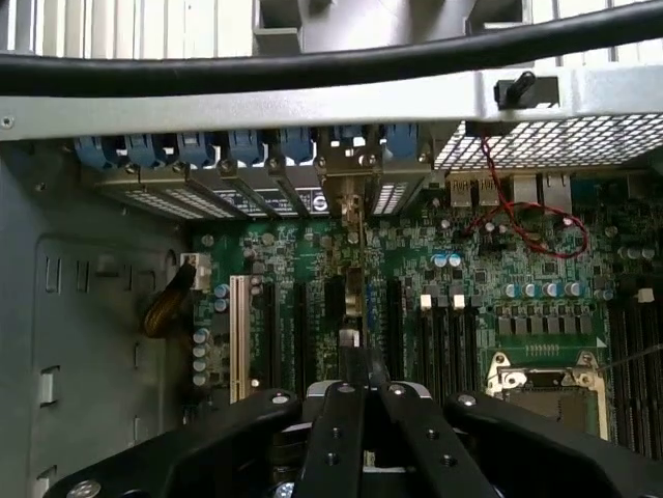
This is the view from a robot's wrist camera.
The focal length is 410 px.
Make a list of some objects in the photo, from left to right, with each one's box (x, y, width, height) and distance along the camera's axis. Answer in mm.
1. blue plastic clip: [74, 137, 45, 32]; 157 mm
2. blue plastic clip: [125, 134, 42, 34]; 157 mm
3. brown cable bundle: [140, 262, 57, 76]; 209 mm
4. blue plastic clip: [177, 132, 38, 35]; 157 mm
5. green motherboard: [194, 177, 469, 221]; 252 mm
6. blue plastic clip: [228, 131, 35, 35]; 156 mm
7. beige expansion slot: [229, 276, 22, 127]; 264 mm
8. black memory slot: [263, 282, 20, 106]; 268 mm
9. black memory slot: [293, 282, 20, 117]; 269 mm
10. black memory slot: [384, 279, 20, 101]; 266 mm
11. blue plastic clip: [386, 125, 33, 34]; 153 mm
12. black memory slot: [416, 309, 15, 79]; 266 mm
13. black memory slot: [432, 307, 16, 98]; 264 mm
14. black memory slot: [435, 308, 20, 96]; 264 mm
15. black memory slot: [448, 310, 16, 82]; 264 mm
16. black memory slot: [463, 308, 16, 83]; 263 mm
17. black memory slot: [609, 300, 28, 151]; 258 mm
18. black memory slot: [625, 299, 26, 158]; 260 mm

